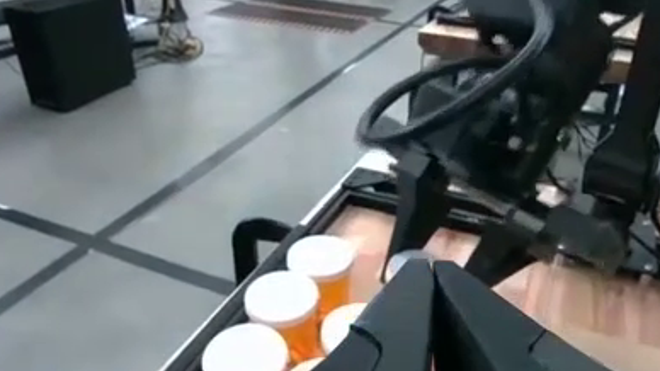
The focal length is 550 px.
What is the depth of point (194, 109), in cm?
334.3
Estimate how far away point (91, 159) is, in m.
2.79
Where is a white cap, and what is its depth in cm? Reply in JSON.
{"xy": [244, 358], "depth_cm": 29.5}
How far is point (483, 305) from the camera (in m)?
0.08
